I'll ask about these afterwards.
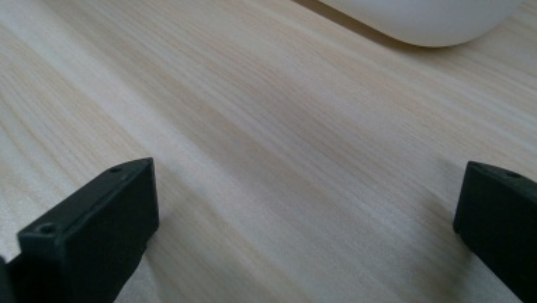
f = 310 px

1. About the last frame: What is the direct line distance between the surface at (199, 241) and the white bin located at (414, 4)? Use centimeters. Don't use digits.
eleven centimetres
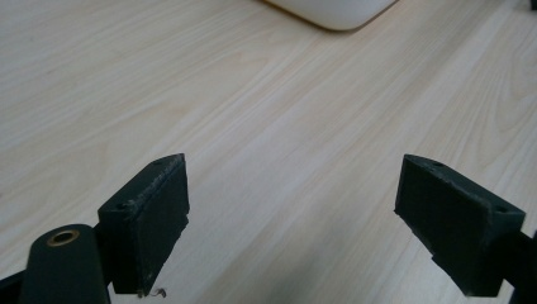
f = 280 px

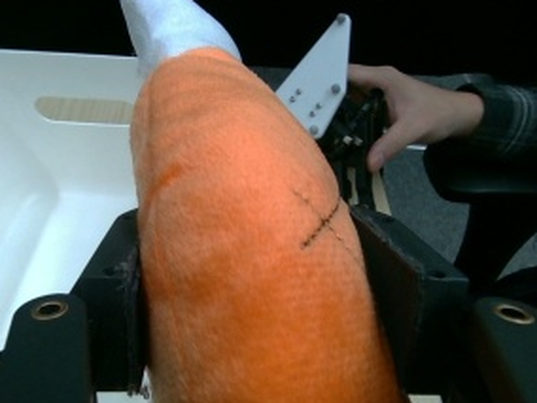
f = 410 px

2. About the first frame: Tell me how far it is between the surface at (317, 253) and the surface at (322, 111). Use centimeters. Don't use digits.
five centimetres
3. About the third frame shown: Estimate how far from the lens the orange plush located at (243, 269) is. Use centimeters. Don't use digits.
seven centimetres
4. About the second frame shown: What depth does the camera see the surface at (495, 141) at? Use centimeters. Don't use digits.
nineteen centimetres
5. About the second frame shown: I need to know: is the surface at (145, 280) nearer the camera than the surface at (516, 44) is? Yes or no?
yes
